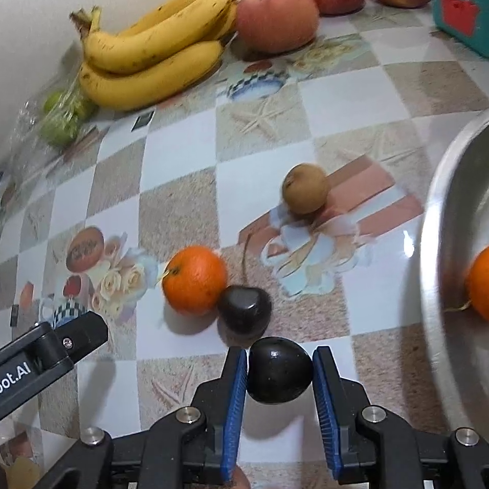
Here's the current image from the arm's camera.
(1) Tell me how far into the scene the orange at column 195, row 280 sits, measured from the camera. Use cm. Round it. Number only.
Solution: 15
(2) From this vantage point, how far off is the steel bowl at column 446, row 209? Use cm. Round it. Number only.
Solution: 12
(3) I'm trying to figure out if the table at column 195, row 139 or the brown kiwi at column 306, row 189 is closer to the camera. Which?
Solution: brown kiwi
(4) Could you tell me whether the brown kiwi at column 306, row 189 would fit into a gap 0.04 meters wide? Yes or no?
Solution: Yes
